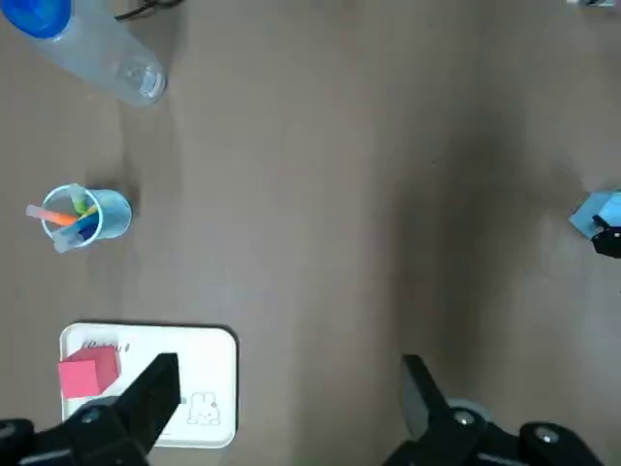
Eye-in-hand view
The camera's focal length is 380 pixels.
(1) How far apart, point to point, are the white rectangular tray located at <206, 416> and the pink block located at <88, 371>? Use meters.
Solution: 0.213 m
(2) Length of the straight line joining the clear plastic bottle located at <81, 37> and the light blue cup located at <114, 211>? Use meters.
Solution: 0.255 m
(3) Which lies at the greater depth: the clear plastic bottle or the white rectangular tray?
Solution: the white rectangular tray
